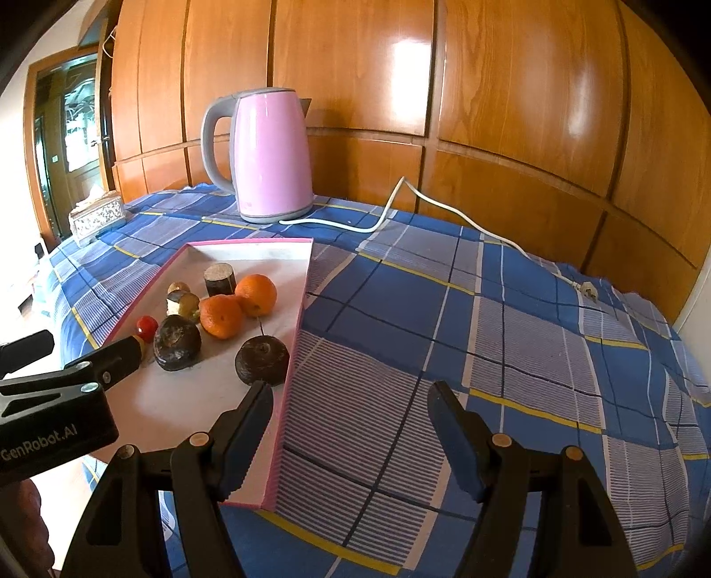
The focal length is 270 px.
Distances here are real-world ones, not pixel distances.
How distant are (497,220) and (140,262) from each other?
65.5cm

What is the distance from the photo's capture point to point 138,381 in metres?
0.184

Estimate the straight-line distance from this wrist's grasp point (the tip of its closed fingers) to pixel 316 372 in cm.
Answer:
9.3

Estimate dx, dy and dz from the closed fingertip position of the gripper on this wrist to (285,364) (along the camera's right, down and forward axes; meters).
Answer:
(-0.047, 0.003, 0.062)

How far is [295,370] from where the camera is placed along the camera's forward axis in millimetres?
215

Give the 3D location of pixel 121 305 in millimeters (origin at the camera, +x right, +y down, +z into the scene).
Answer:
(-294, -6, 261)

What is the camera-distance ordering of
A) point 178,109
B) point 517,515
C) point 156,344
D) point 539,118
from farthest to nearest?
point 178,109
point 539,118
point 156,344
point 517,515

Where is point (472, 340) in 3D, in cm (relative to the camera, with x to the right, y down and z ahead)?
(12.5, 3.1, 25.9)

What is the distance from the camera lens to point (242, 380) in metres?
0.183

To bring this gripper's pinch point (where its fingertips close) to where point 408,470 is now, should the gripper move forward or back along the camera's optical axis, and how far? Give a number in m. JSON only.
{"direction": "forward", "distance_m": 0.025}

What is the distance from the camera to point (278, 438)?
145mm

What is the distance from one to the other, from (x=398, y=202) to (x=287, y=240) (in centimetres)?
29.9

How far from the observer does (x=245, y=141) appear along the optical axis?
14.29 inches

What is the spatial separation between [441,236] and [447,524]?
1.384 ft

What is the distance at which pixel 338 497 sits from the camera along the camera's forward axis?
0.138 metres

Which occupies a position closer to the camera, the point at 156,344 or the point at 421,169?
the point at 156,344

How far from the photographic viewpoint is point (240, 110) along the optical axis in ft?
1.094

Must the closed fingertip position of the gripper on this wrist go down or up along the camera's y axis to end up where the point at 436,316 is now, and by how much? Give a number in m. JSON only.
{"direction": "up", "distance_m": 0.030}

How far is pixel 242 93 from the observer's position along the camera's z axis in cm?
31.6

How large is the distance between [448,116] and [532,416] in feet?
1.606

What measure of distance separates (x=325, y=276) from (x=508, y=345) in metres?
0.223

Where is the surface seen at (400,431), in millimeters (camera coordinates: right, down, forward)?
(36, 86, 180)

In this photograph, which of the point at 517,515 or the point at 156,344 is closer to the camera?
the point at 517,515

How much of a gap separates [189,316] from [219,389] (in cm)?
8.9

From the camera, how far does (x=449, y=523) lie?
0.406 feet

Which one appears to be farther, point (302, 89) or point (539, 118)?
point (302, 89)

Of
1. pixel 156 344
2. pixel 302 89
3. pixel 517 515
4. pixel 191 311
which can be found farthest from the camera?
pixel 302 89
